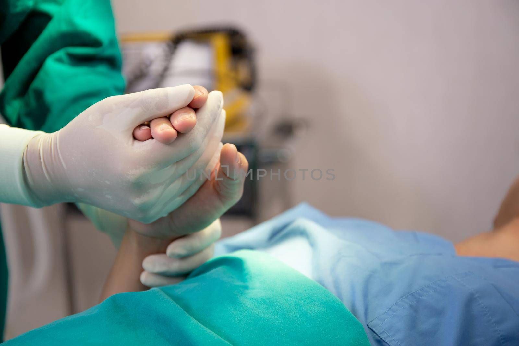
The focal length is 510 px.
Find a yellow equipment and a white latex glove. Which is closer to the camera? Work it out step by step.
Yellow equipment: pixel (222, 69), depth ≈ 103.9 cm
White latex glove: pixel (123, 158), depth ≈ 44.5 cm
Depths: 44.5 < 103.9
Closer: white latex glove
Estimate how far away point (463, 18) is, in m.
1.163
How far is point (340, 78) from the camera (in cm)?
126.0
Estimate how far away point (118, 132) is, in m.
0.444
